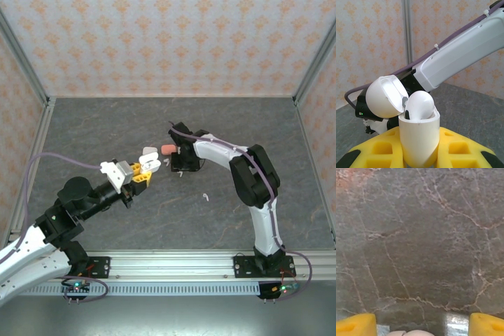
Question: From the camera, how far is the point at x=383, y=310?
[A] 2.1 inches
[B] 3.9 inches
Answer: B

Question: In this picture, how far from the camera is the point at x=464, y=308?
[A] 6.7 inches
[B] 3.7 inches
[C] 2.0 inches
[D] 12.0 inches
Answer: B

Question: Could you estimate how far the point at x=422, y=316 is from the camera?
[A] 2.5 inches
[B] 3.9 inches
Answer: B

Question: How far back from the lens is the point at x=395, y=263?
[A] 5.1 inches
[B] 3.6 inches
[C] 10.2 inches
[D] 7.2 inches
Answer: B

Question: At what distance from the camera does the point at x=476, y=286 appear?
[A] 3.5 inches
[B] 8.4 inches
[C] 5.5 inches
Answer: A

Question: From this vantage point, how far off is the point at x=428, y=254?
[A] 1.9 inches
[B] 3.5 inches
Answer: B

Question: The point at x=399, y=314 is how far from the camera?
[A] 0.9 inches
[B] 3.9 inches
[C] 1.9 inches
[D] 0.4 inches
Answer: B

